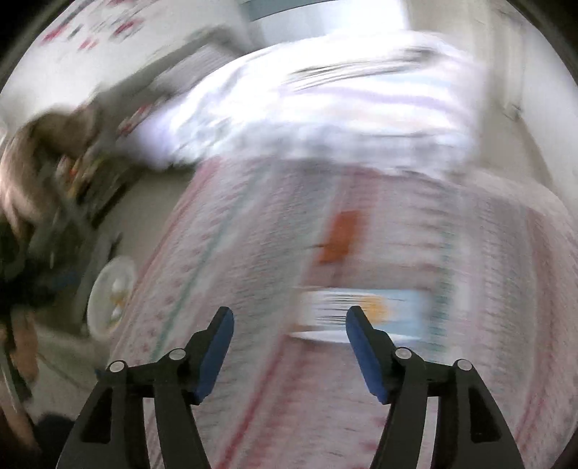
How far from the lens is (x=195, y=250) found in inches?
12.69

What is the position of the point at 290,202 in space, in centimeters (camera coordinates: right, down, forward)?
(-0.1, -7.3, 32.1)

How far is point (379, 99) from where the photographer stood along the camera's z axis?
0.21 meters

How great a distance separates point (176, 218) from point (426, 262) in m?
0.41

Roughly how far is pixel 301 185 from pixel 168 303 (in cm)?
26.8

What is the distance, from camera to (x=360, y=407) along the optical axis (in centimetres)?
16.5

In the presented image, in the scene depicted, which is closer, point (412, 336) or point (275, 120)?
point (412, 336)

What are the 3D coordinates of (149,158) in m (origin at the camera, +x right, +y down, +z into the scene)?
(-0.775, -0.520, 0.969)

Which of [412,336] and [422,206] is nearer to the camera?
[412,336]

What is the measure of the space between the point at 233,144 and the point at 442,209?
358 mm

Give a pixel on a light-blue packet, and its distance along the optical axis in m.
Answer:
(408, 314), 0.163 m

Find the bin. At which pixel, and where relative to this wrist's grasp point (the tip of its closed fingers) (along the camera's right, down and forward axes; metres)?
(111, 295), offset (-0.434, 0.066, 0.273)

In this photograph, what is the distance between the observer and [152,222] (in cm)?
100.5

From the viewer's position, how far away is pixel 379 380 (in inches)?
2.61

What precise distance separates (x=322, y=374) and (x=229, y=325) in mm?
134

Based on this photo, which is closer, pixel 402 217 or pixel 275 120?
pixel 402 217

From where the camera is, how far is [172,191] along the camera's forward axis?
109.6 centimetres

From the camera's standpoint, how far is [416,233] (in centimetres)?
24.1

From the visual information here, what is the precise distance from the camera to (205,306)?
0.27 meters
